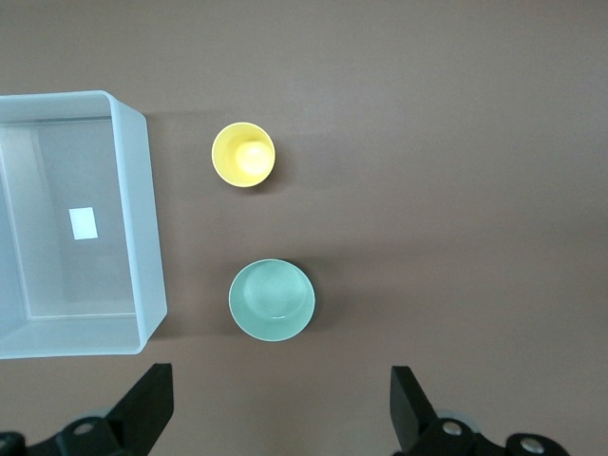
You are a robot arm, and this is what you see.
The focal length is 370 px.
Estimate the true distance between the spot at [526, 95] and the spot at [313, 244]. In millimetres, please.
Around 362 millimetres.
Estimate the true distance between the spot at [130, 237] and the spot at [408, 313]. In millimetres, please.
Around 402 millimetres.
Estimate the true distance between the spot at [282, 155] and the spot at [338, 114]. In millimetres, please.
Around 96 millimetres.
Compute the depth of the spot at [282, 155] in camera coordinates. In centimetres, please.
Around 52.2 centimetres.
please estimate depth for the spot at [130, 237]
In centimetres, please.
Around 44.8 centimetres.
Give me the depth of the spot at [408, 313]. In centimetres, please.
Around 55.8 centimetres.
